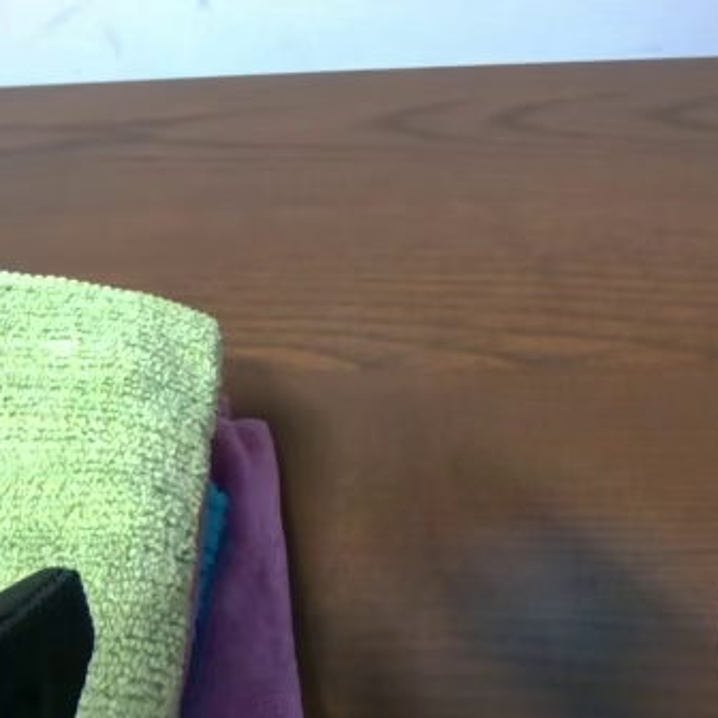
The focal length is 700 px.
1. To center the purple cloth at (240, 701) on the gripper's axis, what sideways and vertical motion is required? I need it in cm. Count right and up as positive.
[-4.4, -10.5]
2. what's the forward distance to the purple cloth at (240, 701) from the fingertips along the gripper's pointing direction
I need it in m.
0.063
